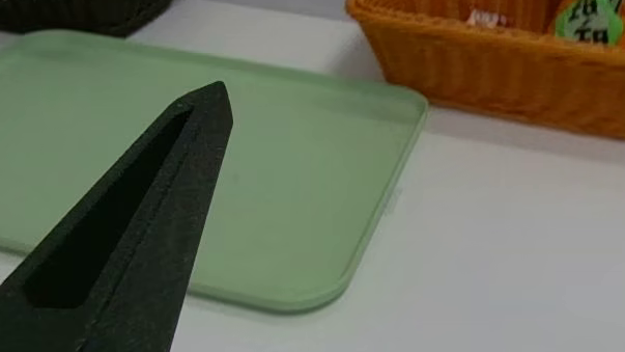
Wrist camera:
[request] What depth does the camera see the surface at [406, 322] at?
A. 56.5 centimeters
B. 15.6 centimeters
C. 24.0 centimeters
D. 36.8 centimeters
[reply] D
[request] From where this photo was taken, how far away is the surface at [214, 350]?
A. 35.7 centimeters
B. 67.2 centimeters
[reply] A
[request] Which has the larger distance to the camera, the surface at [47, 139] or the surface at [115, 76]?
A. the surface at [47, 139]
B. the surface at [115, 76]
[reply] B
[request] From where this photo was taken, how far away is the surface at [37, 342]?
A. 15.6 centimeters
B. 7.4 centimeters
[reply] B
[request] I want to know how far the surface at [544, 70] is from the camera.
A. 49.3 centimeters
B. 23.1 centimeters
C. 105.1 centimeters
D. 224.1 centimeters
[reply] A
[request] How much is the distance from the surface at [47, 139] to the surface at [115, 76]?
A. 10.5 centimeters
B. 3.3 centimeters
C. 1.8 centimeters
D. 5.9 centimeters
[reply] A
